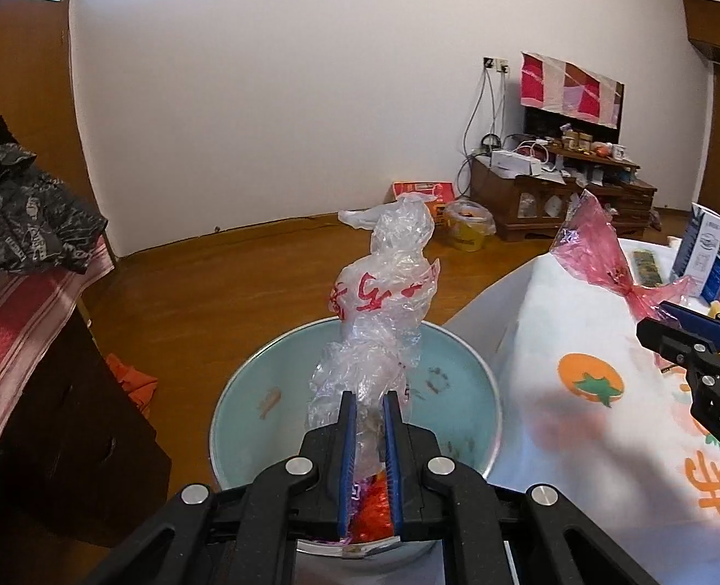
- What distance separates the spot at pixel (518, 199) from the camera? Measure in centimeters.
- About 168.4 centimeters.
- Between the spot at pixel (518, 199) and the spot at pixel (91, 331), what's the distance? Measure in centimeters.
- approx 241.3 centimeters
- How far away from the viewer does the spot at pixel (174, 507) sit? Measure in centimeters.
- 5.4 centimeters or so.
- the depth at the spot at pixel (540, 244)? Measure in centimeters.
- Estimated at 179.0 centimeters.
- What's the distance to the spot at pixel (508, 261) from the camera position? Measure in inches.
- The depth is 64.2 inches.
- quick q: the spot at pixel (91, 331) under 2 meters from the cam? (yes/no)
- Yes
